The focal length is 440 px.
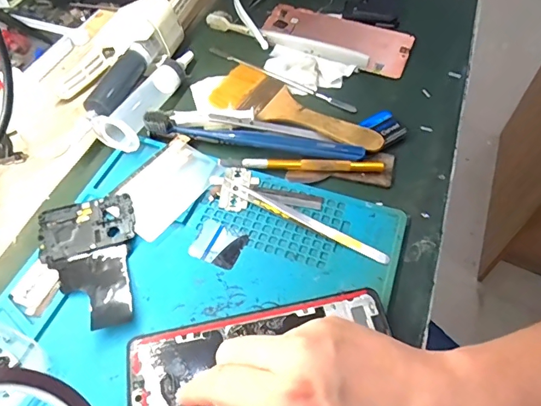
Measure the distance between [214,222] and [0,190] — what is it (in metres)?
0.184

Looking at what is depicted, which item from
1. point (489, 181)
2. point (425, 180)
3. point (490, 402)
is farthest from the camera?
point (489, 181)

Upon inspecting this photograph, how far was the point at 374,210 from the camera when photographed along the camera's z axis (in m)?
0.341

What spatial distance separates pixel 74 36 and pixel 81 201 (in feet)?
0.750

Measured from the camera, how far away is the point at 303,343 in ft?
0.665

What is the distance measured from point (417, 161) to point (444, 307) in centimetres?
87.4

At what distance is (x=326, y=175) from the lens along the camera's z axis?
36.3 centimetres

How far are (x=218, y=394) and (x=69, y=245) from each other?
0.573 ft

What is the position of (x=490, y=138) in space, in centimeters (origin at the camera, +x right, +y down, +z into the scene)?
(72.0, -21.0, 143.4)

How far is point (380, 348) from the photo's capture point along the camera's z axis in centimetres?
21.4

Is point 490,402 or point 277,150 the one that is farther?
point 277,150

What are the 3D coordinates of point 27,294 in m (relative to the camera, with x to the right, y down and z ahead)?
(-0.166, 0.062, 0.297)

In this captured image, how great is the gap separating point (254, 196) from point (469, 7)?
1.220 feet

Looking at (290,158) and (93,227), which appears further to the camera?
(290,158)

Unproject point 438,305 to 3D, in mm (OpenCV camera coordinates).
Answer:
(439, 266, 1130)

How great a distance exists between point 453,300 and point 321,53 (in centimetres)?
89.3

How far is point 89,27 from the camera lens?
0.475 metres

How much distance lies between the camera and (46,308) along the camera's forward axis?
0.293 meters

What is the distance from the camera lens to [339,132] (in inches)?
15.10

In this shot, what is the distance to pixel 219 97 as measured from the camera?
41.3cm

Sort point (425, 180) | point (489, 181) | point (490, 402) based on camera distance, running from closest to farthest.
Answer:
point (490, 402) < point (425, 180) < point (489, 181)

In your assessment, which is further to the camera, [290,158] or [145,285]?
[290,158]

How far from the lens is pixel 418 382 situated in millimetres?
201
